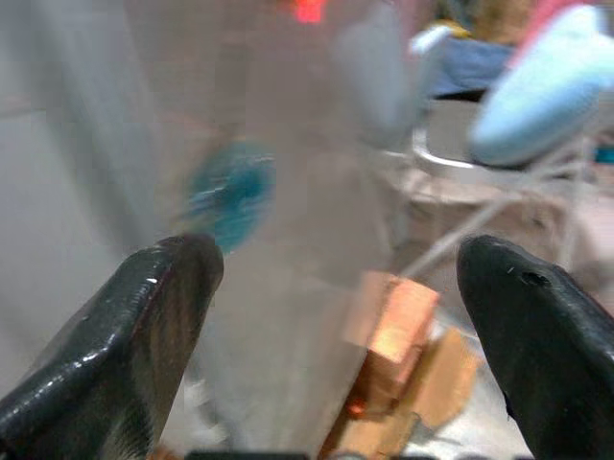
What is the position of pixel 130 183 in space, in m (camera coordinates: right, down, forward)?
(-0.084, -0.022, 0.180)

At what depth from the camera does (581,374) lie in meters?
0.06

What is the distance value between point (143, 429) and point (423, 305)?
0.81 m

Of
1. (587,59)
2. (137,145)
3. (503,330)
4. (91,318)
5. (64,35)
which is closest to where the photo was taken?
(91,318)

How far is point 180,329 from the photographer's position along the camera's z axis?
0.08 metres

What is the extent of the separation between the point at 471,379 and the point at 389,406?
0.21 meters

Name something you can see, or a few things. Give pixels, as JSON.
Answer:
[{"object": "teal blob", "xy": [228, 196]}]

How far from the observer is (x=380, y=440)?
774 mm

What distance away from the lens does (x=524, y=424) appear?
7.7 centimetres

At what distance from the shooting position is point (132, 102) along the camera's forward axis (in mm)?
168

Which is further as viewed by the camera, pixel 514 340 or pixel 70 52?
pixel 70 52

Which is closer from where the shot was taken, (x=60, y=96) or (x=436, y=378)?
(x=60, y=96)

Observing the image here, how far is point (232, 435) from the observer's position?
0.36 meters

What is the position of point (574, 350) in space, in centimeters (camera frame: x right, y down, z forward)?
(4.2, 1.9, 6.2)

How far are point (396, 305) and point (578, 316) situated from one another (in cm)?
78.2

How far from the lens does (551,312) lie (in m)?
0.07

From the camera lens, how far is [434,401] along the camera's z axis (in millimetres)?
798
